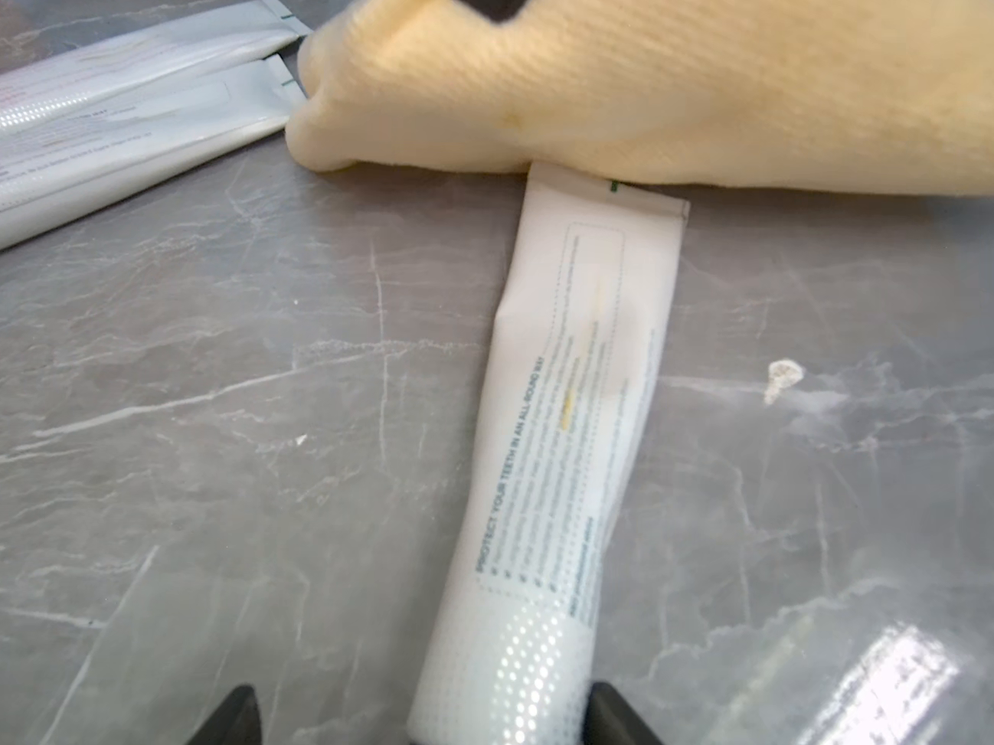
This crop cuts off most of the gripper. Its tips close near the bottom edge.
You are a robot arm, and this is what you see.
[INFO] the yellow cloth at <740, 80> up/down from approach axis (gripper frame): 9.9 centimeters up
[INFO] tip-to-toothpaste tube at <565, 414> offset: 3.3 centimeters to the right, 3.4 centimeters up, 4.7 centimeters forward
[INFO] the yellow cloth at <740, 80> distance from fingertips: 13.8 centimeters
